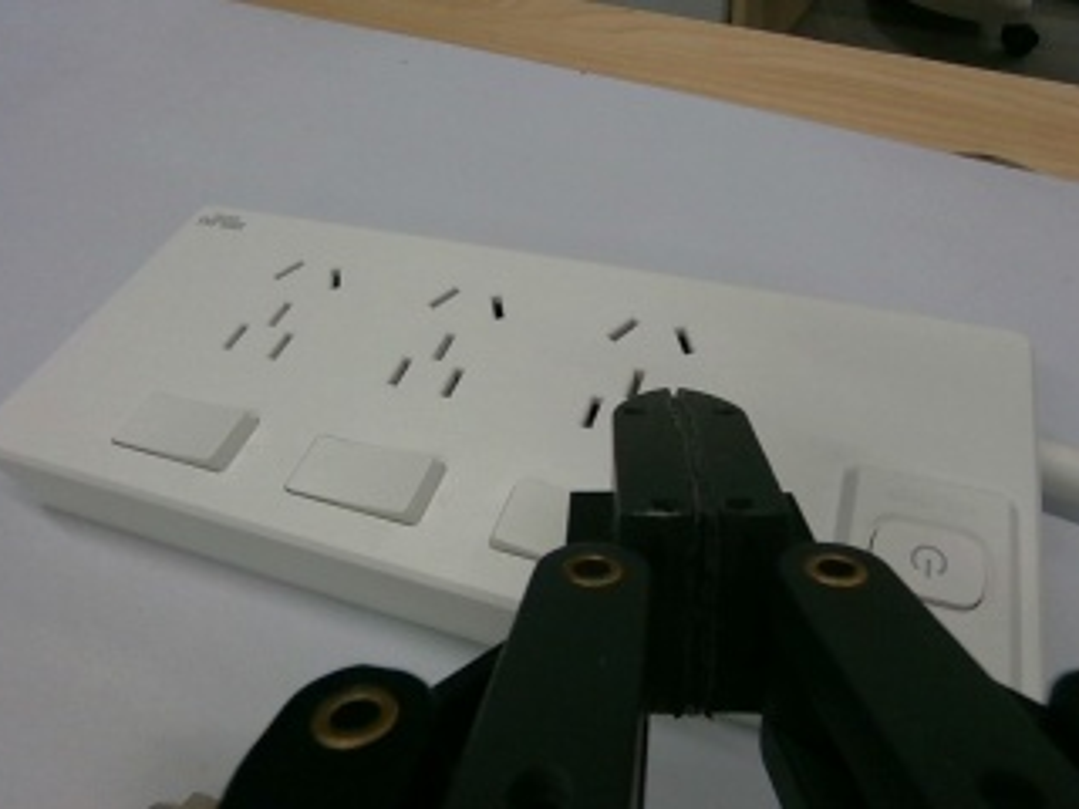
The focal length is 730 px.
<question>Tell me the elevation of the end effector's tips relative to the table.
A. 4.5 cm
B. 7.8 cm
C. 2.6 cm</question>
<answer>A</answer>
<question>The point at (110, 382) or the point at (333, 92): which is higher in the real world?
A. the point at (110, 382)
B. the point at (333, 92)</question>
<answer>A</answer>
